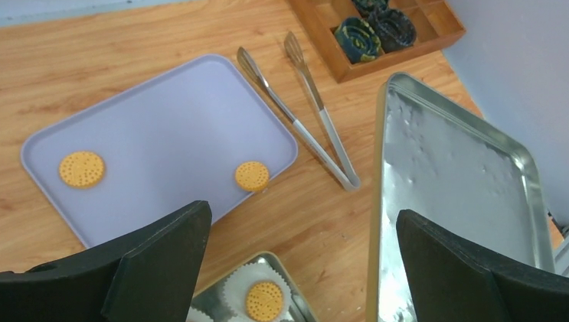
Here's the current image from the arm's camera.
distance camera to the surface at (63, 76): 18.3 inches
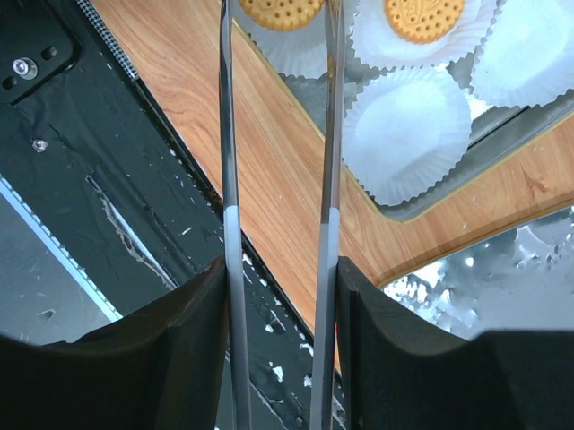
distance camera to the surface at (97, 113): 10.7 inches
